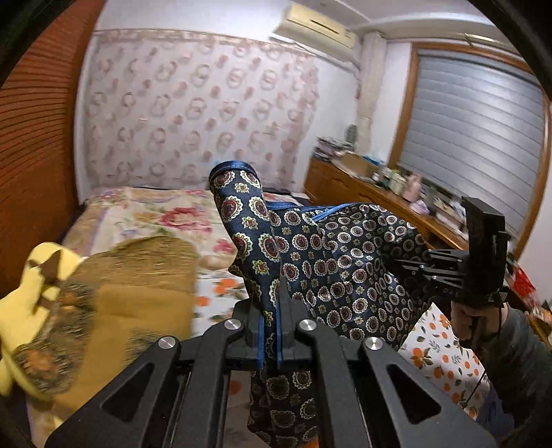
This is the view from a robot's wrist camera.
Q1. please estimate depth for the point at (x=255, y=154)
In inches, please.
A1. About 73.9 inches.

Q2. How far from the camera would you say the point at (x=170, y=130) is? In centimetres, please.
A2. 149.2 centimetres, roughly.

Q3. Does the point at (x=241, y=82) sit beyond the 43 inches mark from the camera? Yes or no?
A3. Yes

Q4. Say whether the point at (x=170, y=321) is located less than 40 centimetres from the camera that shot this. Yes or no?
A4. Yes

